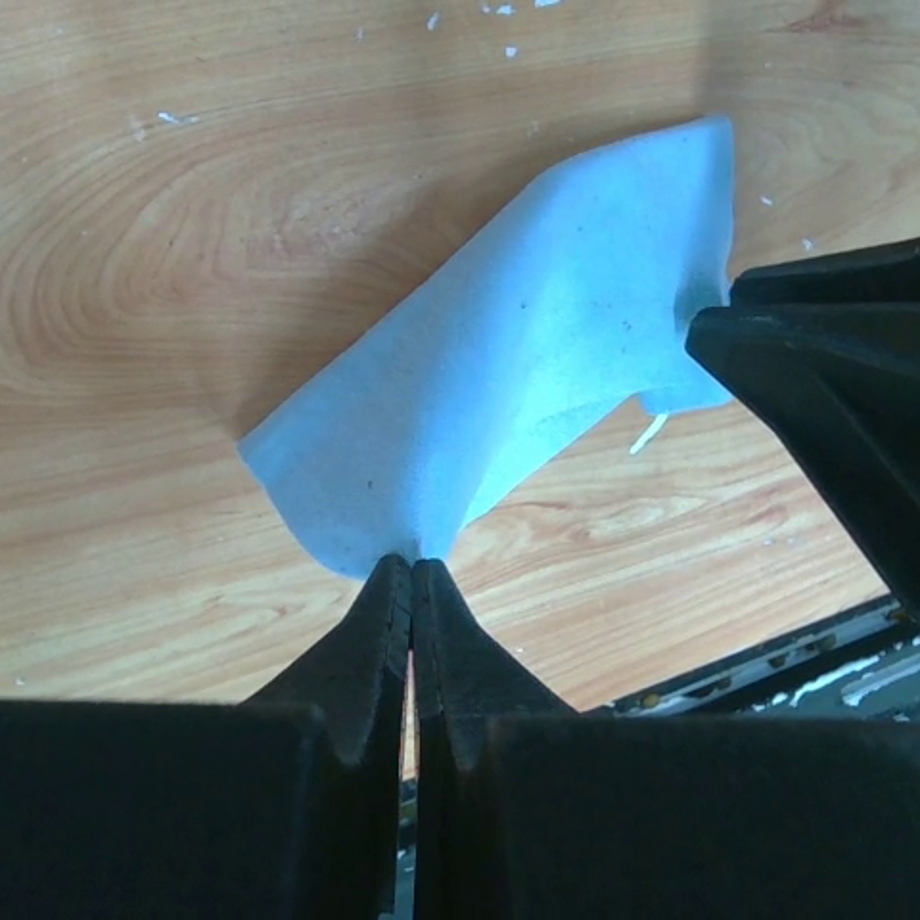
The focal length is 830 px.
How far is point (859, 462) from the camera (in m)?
0.163
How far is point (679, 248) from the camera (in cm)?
19.0
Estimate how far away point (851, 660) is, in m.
0.328
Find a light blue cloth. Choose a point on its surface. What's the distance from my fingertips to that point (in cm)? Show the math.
Where the fingertips would meet: pixel (413, 571), depth ~ 14.9 cm
Light blue cloth: pixel (535, 334), depth ~ 17.8 cm
Forward = object depth - fingertip depth = 17.8 - 14.9 = 2.9 cm
Right of the fingertips ~ 2.6 cm
Down from the fingertips ~ -4.7 cm
Distance = sqrt(forward**2 + right**2 + down**2) = sqrt(2.9**2 + 2.6**2 + (-4.7)**2) = 6.1 cm
